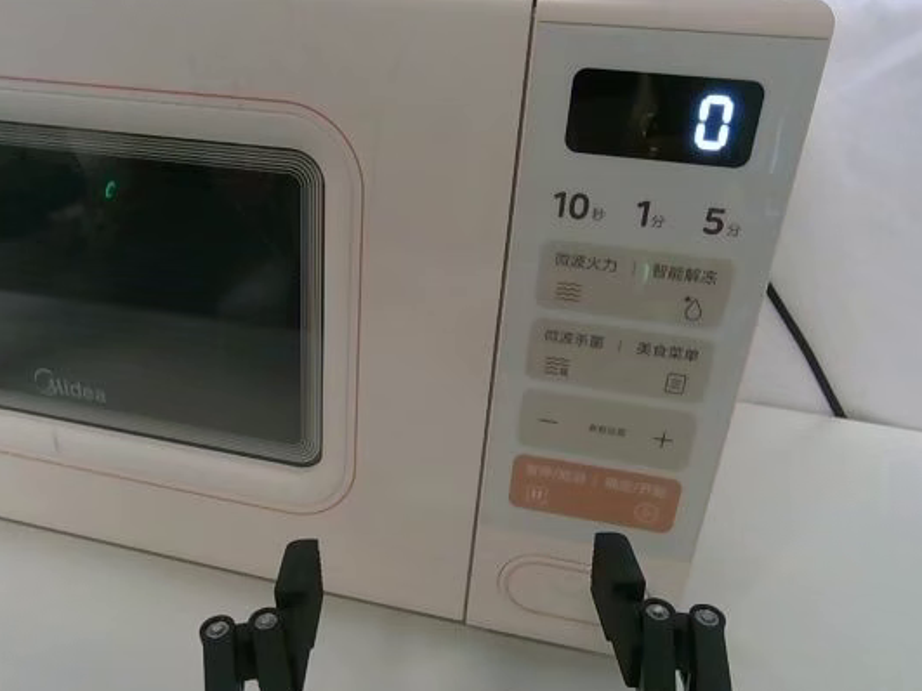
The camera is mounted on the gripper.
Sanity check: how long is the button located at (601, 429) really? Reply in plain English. Along its longest axis, the button located at (601, 429) measures 0.06m.
